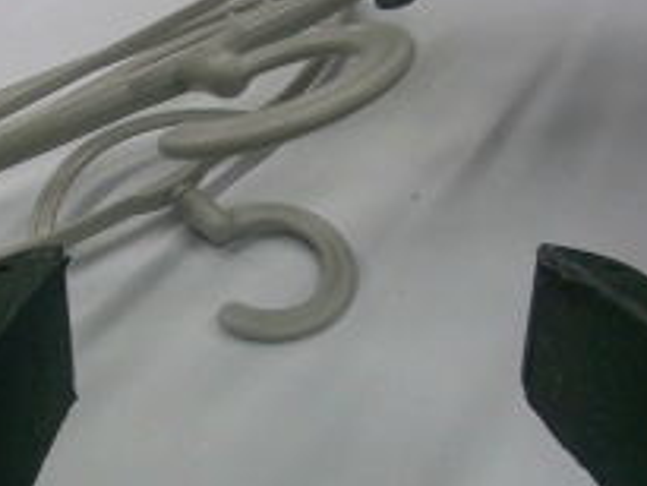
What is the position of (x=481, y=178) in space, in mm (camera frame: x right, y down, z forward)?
(70, -29, 320)

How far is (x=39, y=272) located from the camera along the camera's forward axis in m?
0.087

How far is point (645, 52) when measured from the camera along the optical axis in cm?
41.2

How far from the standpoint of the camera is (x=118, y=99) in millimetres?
187

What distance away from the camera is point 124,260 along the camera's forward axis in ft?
0.887

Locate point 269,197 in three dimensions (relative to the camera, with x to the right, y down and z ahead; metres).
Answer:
(-0.025, -0.020, 0.304)

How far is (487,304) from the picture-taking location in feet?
0.867

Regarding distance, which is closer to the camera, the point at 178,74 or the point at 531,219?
the point at 178,74

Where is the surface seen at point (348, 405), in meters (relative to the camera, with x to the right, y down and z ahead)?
(0.008, 0.053, 0.228)

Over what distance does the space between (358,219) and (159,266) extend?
3.41 inches

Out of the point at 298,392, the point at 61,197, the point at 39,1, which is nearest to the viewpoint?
the point at 298,392

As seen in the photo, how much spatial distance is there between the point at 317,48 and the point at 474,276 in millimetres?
110

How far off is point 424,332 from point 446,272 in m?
0.033

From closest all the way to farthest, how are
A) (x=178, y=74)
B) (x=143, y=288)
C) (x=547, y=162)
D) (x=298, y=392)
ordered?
(x=178, y=74), (x=298, y=392), (x=143, y=288), (x=547, y=162)

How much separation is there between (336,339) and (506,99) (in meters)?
0.188

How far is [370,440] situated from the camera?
218 mm

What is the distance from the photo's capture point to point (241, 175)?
1.035 ft

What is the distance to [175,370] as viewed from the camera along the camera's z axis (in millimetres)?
233

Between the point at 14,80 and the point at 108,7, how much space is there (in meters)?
0.102

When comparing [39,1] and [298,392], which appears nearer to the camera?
[298,392]

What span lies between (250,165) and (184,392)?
0.419 feet

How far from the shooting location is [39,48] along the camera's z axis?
1.305 ft

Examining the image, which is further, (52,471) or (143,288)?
(143,288)
